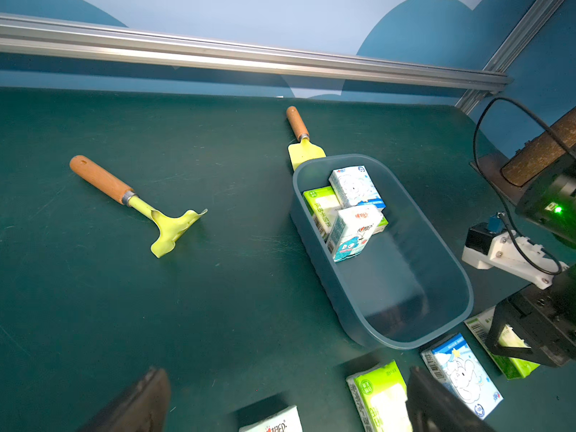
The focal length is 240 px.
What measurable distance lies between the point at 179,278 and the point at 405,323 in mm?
273

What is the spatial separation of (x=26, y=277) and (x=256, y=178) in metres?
0.272

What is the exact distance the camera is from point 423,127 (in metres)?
0.569

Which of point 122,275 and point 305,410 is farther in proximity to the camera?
point 122,275

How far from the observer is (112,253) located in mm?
265

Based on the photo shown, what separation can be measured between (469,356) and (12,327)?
465mm

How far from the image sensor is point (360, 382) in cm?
22.7

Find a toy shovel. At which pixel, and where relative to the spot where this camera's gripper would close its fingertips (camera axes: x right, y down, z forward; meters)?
[302,146], offset (0.024, -0.163, 0.320)

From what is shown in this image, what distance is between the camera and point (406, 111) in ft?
1.933

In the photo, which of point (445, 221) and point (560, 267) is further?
point (445, 221)

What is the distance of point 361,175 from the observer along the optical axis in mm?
342

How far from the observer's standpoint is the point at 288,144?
43.0 cm

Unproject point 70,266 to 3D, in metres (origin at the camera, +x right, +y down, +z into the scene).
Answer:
(-0.227, 0.049, 0.250)

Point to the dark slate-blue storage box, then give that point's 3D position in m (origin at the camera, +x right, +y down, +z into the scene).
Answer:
[413,299], at (0.166, 0.104, 0.313)

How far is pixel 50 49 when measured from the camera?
0.330 metres

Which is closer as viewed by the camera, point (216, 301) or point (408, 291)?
point (216, 301)

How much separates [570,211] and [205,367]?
329mm

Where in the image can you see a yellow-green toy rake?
(156,209)

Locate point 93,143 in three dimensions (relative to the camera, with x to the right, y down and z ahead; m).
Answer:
(-0.268, -0.093, 0.340)

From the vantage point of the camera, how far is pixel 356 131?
0.499 meters
